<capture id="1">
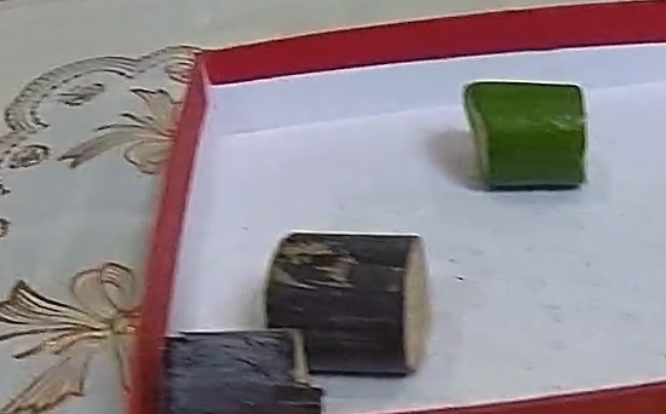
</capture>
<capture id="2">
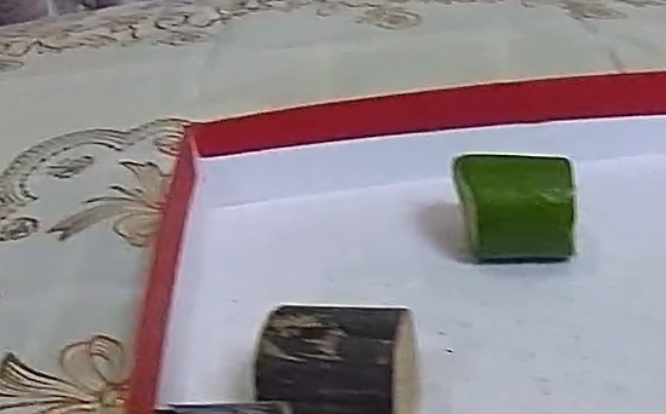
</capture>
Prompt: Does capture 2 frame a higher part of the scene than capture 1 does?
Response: yes

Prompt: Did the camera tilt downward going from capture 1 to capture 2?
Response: no

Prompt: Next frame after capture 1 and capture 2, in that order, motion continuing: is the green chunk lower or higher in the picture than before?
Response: lower

